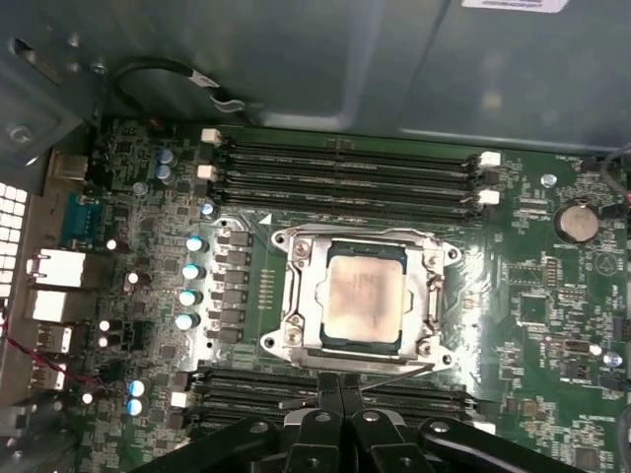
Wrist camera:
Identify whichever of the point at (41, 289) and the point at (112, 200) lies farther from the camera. point at (112, 200)
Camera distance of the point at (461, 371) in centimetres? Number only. 20.5
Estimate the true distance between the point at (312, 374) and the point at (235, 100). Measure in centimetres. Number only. 15.0
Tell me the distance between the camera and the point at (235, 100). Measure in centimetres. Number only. 20.5
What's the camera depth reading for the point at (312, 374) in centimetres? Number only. 20.5
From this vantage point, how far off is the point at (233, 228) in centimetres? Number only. 21.6
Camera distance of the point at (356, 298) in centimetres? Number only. 20.3
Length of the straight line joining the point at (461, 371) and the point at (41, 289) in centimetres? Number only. 21.5
